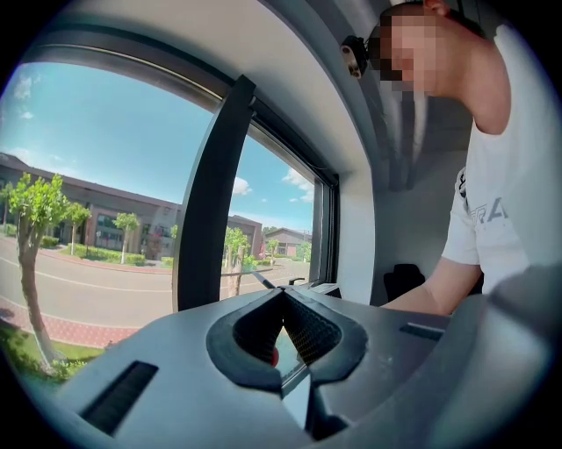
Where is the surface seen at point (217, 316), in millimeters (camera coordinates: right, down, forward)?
(-36, 52, 62)

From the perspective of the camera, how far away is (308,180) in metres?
0.897

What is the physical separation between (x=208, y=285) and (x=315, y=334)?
32.7cm

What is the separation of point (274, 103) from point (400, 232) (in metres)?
1.966

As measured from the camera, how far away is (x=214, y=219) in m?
0.327

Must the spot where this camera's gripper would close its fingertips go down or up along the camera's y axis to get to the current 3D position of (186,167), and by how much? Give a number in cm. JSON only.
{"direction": "up", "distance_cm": 22.3}

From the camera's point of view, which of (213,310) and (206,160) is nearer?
(213,310)

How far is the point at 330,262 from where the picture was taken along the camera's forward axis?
3.013ft

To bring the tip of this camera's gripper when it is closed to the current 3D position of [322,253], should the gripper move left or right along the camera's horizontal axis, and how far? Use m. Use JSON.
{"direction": "right", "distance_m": 0.307}

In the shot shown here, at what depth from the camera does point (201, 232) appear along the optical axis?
0.973 feet

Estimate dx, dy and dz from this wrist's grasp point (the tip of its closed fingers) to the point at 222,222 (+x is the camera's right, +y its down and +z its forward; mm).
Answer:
(-168, -57, 237)

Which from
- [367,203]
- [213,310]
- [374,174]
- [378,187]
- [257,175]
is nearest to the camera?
[213,310]

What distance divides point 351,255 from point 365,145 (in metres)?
0.922

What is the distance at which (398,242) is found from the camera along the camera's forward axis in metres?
1.406

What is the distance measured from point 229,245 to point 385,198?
2.073 m

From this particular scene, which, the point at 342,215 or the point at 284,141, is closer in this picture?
the point at 284,141

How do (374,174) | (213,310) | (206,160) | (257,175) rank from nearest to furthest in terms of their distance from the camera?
(213,310) → (206,160) → (257,175) → (374,174)

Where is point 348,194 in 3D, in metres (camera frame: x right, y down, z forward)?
(0.526, -0.230, 0.967)

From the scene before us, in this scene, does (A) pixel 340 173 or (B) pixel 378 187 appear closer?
(A) pixel 340 173

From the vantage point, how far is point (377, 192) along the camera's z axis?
1.687 metres

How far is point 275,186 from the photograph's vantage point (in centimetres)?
64.4

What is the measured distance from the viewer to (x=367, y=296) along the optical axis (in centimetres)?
74.7

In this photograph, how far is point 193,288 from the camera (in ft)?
0.875

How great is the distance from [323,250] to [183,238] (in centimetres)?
90.7

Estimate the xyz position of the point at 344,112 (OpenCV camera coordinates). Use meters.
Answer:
(0.297, -0.520, 0.479)

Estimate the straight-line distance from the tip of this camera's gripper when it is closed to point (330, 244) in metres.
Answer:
0.910

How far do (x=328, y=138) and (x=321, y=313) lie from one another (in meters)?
0.855
